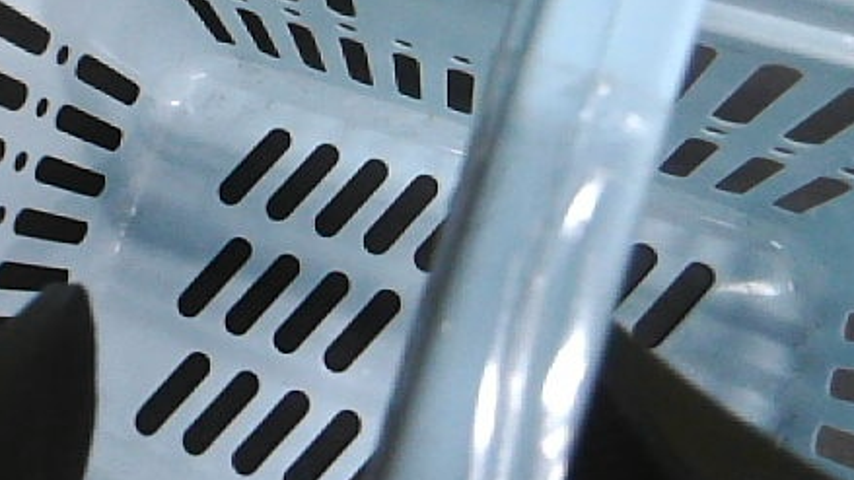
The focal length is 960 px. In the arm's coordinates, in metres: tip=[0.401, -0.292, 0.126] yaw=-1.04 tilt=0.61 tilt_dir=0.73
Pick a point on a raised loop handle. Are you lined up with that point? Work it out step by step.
Raised loop handle: at (561, 185)
Where the gripper would land if lowered straight down: (373, 329)
Offset right in the image ~ 0.026 m
Offset up in the image ~ 0.015 m
Image right, in the arm's axes = (cos(yaw), sin(yaw)) = (cos(-1.04), sin(-1.04)) = (0.506, -0.862)
Image up, in the arm's axes = (-sin(yaw), cos(yaw)) = (0.862, 0.506)
Move = offset right * image right + offset up * image up = 0.026 * (0.506, -0.862) + 0.015 * (0.862, 0.506) = (0.026, -0.015) m
Target = tip + move = (0.401, -0.292) + (0.026, -0.015) = (0.427, -0.307) m
Distance to move = sqrt(0.026**2 + (-0.015)**2) = 0.030 m
Lined up (within 0.02 m)? 0.030 >= 0.02, so no
